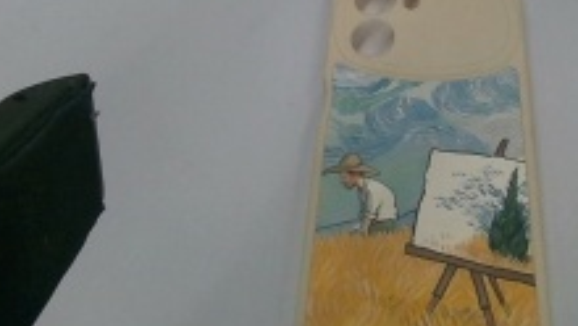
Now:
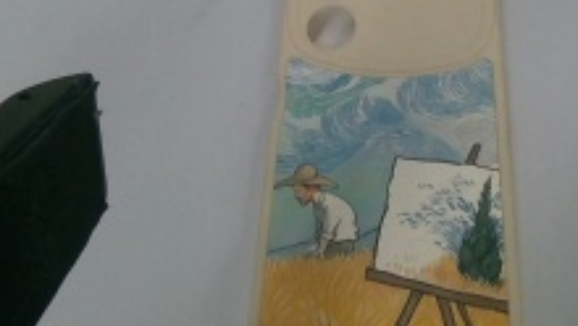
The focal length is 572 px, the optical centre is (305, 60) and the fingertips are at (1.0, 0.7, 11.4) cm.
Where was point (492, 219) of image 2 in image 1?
[519, 204]
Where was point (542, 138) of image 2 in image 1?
[564, 137]
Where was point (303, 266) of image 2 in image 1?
[348, 242]
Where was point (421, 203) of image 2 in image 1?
[455, 189]
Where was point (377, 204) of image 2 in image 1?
[415, 189]
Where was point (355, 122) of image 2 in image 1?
[395, 118]
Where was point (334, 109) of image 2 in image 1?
[376, 107]
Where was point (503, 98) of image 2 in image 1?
[527, 101]
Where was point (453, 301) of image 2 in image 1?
[485, 274]
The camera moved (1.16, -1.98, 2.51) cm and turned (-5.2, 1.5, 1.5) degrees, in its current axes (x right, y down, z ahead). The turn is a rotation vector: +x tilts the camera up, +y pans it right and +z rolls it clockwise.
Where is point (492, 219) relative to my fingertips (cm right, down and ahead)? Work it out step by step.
Same point in image 1: (519, 204)
Lens distortion: small
With the camera's turn undone = (519, 204) rotated by (5.2, -1.5, -1.5) degrees = (501, 144)
Shift in y = 144 − 219 = -75 px
Pixels from centre = 144 − 60 = 84 px
Depth = (focal length × move down − pixels from centre × move ahead) ÷ shift = (572 × (-1.98) − 84 × 2.51) ÷ (-75) = (-1132.56 − 210.84) ÷ (-75) = -1343.4 ÷ (-75) = 17.9 cm
Right of the camera = (x − centre x) × depth ÷ focal length = (492 − 305) × 17.9 ÷ 572 = 5.9 cm
Down from the camera = (y − centre y) × depth ÷ focal length = (219 − 60) × 17.9 ÷ 572 = 5.0 cm
From the fingertips = (right, down, depth) − fingertips = (5.9, 5.0, 17.9) − (1.0, 0.7, 11.4) = (4.9, 4.3, 6.5) cm
If I closed now, would that point be between the fingertips? no
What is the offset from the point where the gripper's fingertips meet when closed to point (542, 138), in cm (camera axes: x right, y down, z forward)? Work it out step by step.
Same point in image 1: (564, 137)
Lens distortion: small
With the camera's turn undone = (564, 137) rotated by (5.2, -1.5, -1.5) degrees = (546, 78)
Shift in y = 78 − 138 = -60 px
Pixels from centre = 78 − 60 = 18 px
Depth = (focal length × move down − pixels from centre × move ahead) ÷ shift = (572 × (-1.98) − 18 × 2.51) ÷ (-60) = (-1132.56 − 45.18) ÷ (-60) = -1177.74 ÷ (-60) = 19.6 cm
Right of the camera = (x − centre x) × depth ÷ focal length = (542 − 305) × 19.6 ÷ 572 = 8.1 cm
Down from the camera = (y − centre y) × depth ÷ focal length = (138 − 60) × 19.6 ÷ 572 = 2.7 cm
From the fingertips = (right, down, depth) − fingertips = (8.1, 2.7, 19.6) − (1.0, 0.7, 11.4) = (7.1, 2.0, 8.2) cm
If I closed now, would that point be between the fingertips? no
